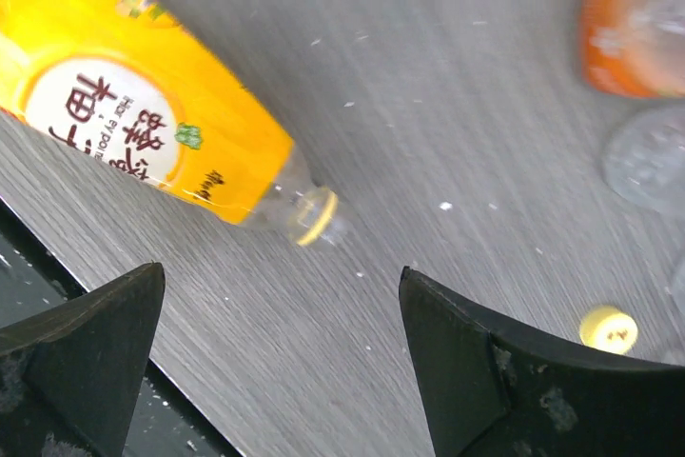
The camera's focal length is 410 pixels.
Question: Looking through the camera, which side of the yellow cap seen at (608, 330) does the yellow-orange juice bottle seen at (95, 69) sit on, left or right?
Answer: left

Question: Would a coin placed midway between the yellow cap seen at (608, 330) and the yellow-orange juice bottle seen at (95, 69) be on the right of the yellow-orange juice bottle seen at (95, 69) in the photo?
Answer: yes

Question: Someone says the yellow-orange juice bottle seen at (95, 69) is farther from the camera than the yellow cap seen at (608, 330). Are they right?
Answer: no

